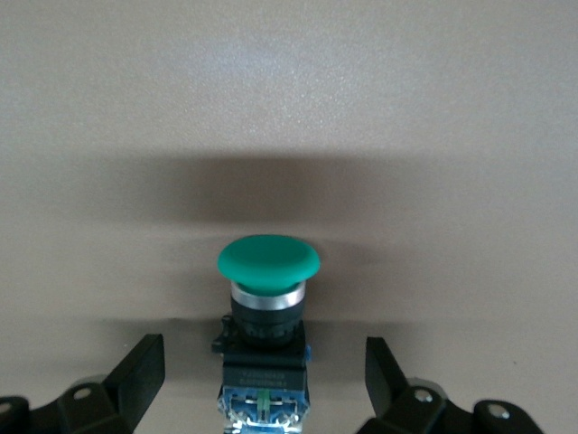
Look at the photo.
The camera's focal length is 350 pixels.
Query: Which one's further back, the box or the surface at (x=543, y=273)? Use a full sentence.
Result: This photo doesn't show any box.
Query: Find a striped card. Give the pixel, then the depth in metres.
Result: I don't see a striped card.
Query: Pick the nearer of the button and the surface at (x=565, y=203). Use a full sentence.
Result: When the button and the surface at (x=565, y=203) are compared by distance to the camera, the closer is the button.
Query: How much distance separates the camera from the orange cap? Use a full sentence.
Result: This photo doesn't show any orange cap.
